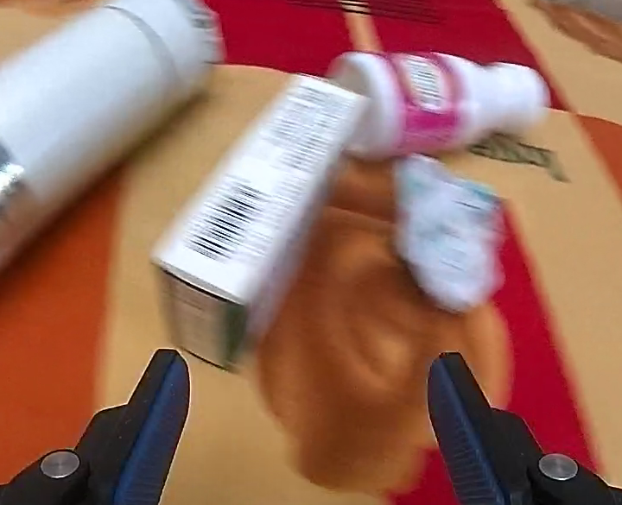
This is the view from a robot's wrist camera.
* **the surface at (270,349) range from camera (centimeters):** 19
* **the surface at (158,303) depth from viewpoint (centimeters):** 19
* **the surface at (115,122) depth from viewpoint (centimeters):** 20
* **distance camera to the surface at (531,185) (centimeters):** 26
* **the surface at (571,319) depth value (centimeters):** 21
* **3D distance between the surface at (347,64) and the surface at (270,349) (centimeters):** 13
